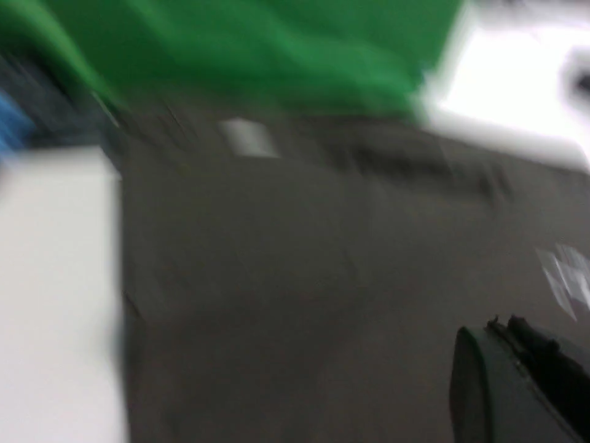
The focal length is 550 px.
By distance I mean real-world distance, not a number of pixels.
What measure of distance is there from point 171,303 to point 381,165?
0.27 m

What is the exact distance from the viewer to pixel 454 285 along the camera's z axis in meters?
0.47

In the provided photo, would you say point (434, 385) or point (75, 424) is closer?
point (75, 424)

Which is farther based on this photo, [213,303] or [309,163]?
[309,163]

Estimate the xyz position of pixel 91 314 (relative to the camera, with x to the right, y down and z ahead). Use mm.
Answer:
(-135, 62, 367)

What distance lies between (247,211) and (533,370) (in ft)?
1.26

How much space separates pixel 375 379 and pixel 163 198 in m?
0.22

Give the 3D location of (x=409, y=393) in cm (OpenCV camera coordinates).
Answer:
(7.8, 11.7, 37.8)

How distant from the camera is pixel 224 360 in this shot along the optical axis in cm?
36.6

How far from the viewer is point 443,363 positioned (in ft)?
1.32

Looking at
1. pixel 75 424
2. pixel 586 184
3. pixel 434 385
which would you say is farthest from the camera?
pixel 586 184

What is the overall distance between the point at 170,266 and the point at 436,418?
214 millimetres

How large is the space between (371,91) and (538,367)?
0.59 meters

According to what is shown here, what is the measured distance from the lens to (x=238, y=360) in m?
0.37

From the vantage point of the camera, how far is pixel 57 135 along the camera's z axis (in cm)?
47.8

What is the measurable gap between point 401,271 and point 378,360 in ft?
0.31

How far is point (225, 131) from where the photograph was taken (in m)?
0.54

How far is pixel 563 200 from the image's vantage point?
594mm

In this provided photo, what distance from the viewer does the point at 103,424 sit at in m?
0.32

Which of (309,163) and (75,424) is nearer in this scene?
(75,424)

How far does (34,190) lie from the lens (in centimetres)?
43.4

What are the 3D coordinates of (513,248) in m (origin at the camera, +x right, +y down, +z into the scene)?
(0.203, 0.025, 0.518)

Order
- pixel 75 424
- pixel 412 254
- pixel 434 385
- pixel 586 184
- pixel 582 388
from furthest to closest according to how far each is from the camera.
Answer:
pixel 586 184, pixel 412 254, pixel 434 385, pixel 75 424, pixel 582 388
